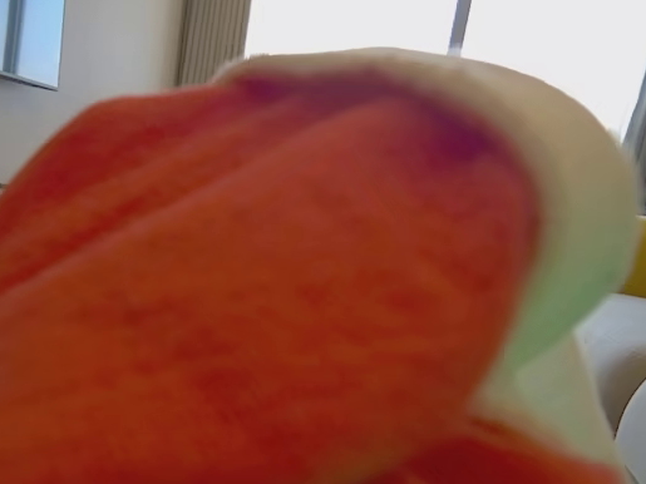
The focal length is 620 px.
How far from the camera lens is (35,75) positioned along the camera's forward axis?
7.139 ft

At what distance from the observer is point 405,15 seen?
3.745 meters

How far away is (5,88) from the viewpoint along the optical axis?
83.92 inches

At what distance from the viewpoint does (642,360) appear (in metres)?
1.672

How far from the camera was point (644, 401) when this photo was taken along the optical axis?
4.920 ft

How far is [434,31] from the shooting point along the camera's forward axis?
3.719 metres

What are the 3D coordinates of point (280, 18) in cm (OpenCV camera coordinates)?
(-26.4, -134.5, 383.7)

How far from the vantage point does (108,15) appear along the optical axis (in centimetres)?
284.2

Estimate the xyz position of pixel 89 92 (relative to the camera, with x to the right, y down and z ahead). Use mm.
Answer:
(-1058, -693, 2729)

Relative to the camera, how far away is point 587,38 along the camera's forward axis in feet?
11.922

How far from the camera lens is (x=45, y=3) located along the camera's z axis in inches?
86.60

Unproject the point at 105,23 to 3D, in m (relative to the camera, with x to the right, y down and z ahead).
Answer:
(-1.009, -1.035, 2.822)
